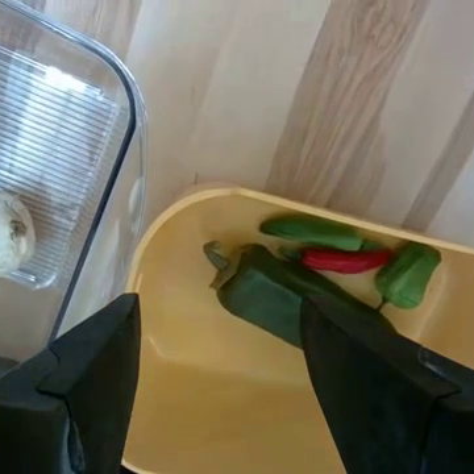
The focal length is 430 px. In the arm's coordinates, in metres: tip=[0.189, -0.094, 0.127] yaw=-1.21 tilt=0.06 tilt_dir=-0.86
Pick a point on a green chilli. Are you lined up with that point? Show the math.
Green chilli: at (263, 292)
Going straight down, the gripper lands at: (187, 199)
Error right in the picture ≈ 0.037 m
Error up in the picture ≈ -0.043 m
Picture right, in the arm's axes = (cos(yaw), sin(yaw)) = (cos(-1.21), sin(-1.21)) = (0.353, -0.936)
Picture up, in the arm's axes = (-sin(yaw), cos(yaw)) = (0.936, 0.353)
Move = error right × picture right + error up × picture up = 0.037 × (0.353, -0.936) + (-0.043) × (0.936, 0.353) = (-0.027, -0.050) m
Target = tip + move = (0.189, -0.094) + (-0.027, -0.050) = (0.162, -0.144) m
Distance to move = √((-0.027)² + (-0.050)²) = 0.057 m
Lined up (within 0.02 m)? 0.057 ≥ 0.02, so no
